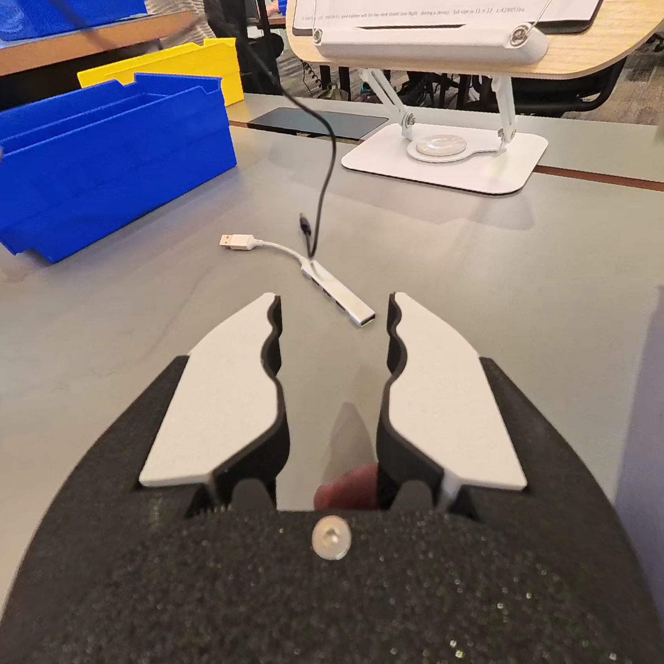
Relative to the camera, the spot at pixel (38, 134) sits at a depth of 416 mm.
Relative to the camera, the spot at pixel (136, 576) sits at a depth of 47 mm.
Relative to the camera, the spot at pixel (304, 31) sits at a depth of 324 mm.
Relative to the camera, the spot at pixel (365, 662) sits at a depth of 40 mm.
Relative to the camera, the spot at pixel (573, 225) sits at a depth of 277 mm.
Relative to the camera, the spot at pixel (371, 631) sits at a depth of 42 mm.
Along the camera's viewing axis, the spot at pixel (349, 238) is 305 mm out.
The real-world distance between the spot at pixel (573, 225) and the spot at pixel (136, 576) is approximately 361 mm.
